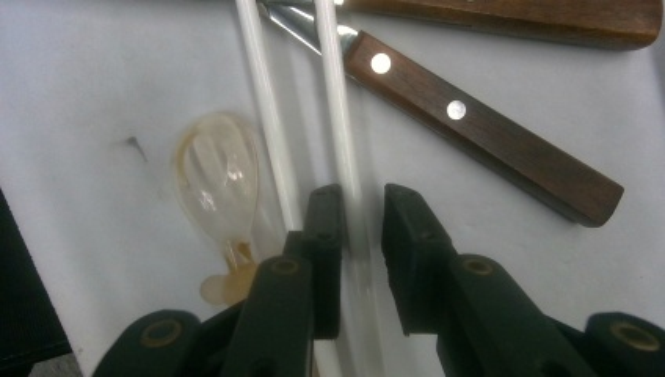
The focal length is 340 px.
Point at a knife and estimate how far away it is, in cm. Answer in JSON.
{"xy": [546, 172], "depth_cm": 10.6}
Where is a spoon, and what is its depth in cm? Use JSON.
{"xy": [215, 165], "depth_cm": 11.2}
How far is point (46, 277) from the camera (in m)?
0.11
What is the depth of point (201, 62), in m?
0.11
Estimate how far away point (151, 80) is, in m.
0.11
